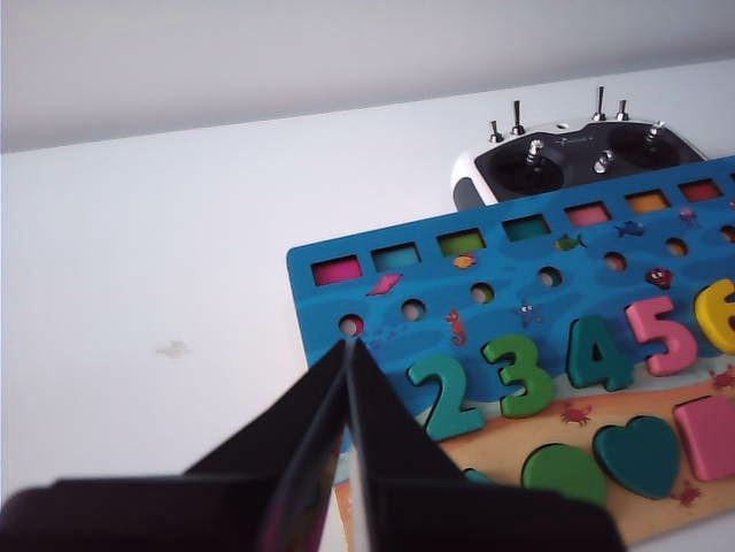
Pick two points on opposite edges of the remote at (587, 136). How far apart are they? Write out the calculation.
Physical size ~ 14.2 cm
Edge pixels: (455, 164), (659, 122)
Size in the image = sqrt((659 - 455)**2 + (164 - 122)**2) = 208 px
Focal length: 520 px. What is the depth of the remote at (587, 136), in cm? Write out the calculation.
Depth = focal length * physical size / size in the image = 520 * 14.2 / 208 = 35.5 cm
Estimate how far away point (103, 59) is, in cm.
46.2
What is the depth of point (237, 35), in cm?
47.8
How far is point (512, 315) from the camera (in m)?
0.255
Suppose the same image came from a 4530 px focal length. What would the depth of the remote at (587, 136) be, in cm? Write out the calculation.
Depth = focal length * physical size / size in the image = 4530 * 14.2 / 208 = 309.3 cm
